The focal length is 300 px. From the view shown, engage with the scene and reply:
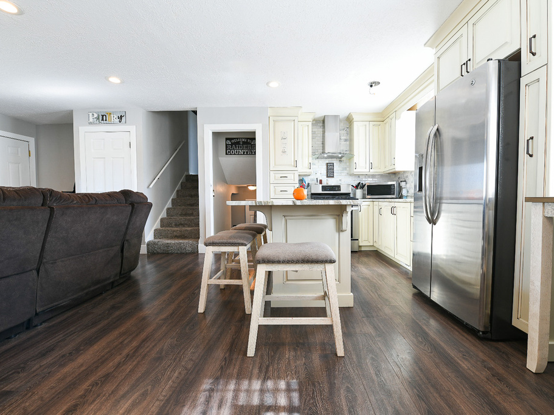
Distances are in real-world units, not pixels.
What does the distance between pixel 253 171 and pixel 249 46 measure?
3636 millimetres

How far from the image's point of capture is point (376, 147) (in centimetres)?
495

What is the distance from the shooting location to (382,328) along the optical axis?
6.13 feet

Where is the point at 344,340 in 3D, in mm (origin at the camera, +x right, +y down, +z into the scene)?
(394, 773, 1707)

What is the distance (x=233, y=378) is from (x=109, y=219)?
5.56 feet

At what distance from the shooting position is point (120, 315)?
7.14 feet

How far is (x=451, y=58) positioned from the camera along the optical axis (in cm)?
236

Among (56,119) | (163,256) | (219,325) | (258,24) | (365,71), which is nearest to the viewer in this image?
(219,325)

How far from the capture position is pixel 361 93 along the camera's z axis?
13.2 ft

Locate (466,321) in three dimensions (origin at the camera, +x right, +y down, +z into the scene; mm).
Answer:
(1185, 711, 1817)

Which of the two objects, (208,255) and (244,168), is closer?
(208,255)

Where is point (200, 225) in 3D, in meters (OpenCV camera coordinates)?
(-1.21, 0.29, 4.79)

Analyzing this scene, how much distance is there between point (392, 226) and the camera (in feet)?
12.7

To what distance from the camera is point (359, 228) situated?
468 cm

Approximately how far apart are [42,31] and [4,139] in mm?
3964

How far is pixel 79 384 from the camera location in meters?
1.34

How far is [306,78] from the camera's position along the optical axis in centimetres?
355

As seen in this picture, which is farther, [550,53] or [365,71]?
[365,71]

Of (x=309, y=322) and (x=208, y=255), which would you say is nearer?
(x=309, y=322)

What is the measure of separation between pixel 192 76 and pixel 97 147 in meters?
2.50

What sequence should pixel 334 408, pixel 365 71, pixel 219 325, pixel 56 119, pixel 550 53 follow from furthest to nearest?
pixel 56 119 → pixel 365 71 → pixel 219 325 → pixel 550 53 → pixel 334 408

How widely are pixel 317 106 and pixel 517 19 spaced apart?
3.15 meters

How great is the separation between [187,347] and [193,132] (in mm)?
6484
